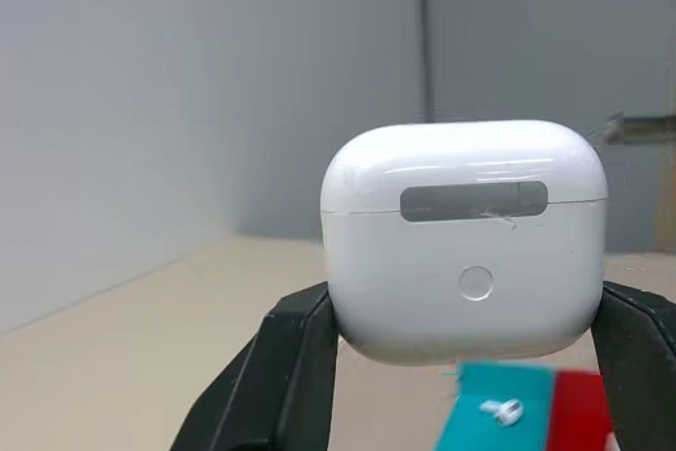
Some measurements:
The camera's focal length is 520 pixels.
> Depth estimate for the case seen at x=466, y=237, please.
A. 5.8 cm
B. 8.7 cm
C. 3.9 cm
B
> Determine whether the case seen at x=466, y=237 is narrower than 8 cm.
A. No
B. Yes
B
